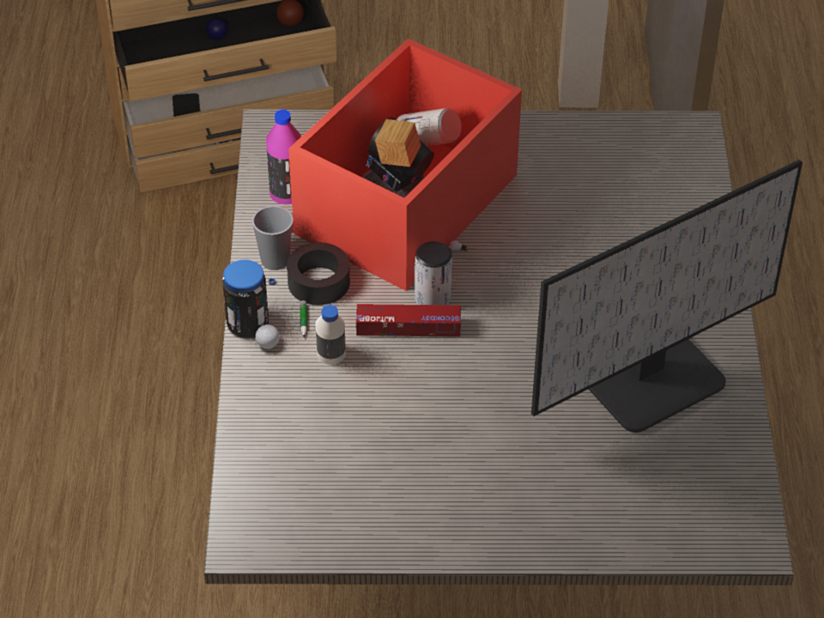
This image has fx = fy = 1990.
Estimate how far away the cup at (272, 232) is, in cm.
372.7
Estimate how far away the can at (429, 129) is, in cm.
392.0
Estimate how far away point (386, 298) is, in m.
3.670
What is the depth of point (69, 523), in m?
4.302
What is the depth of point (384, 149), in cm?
368.5
